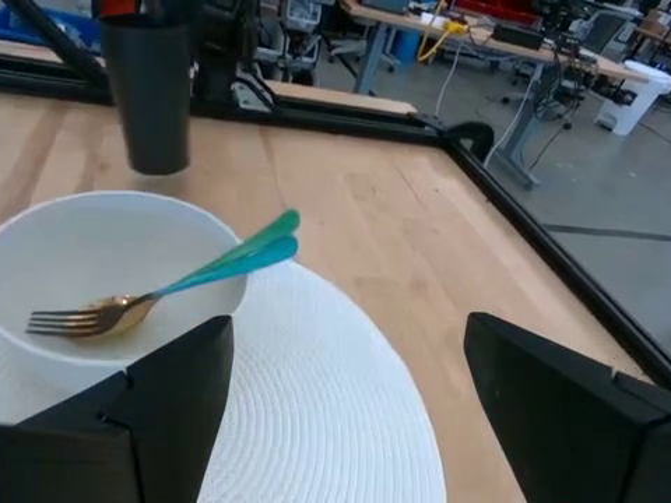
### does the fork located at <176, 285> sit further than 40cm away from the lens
no

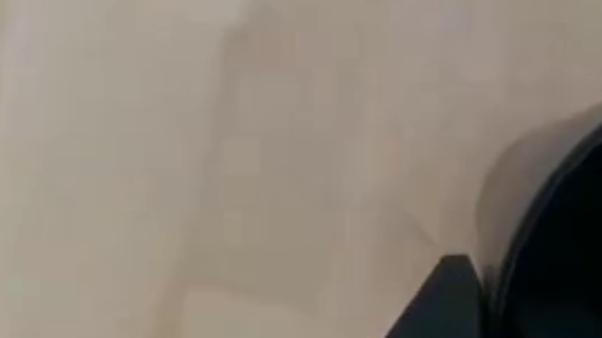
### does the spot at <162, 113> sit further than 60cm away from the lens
no

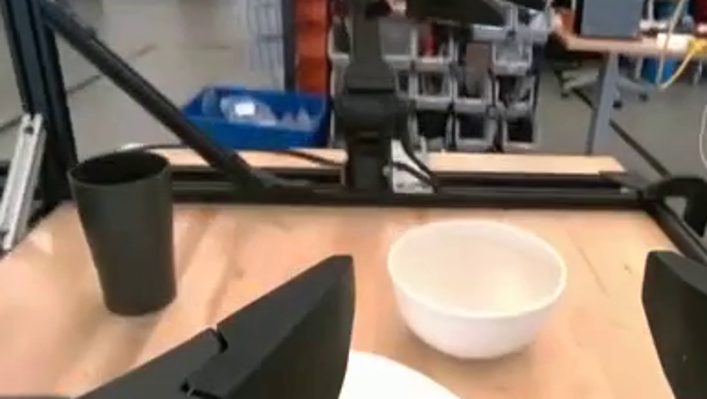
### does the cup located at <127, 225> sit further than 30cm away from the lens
yes

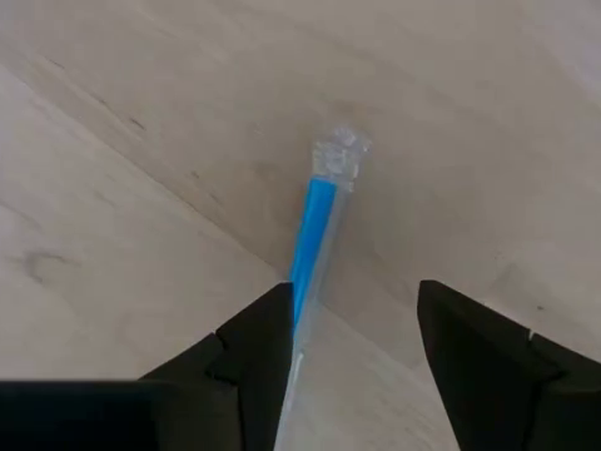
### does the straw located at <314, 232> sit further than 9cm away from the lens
yes

